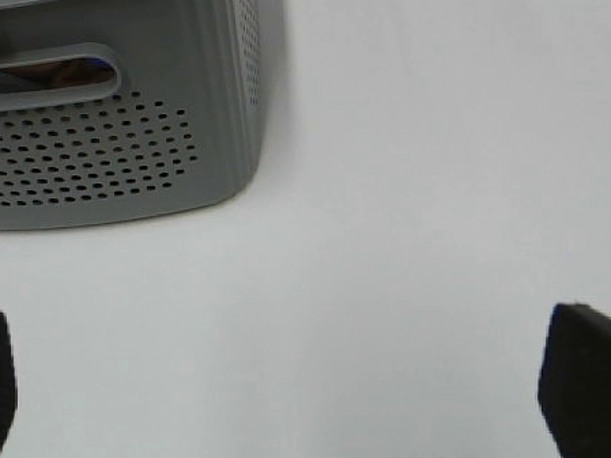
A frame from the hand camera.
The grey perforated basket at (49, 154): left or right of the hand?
left
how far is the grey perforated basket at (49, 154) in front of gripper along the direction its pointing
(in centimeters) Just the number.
27
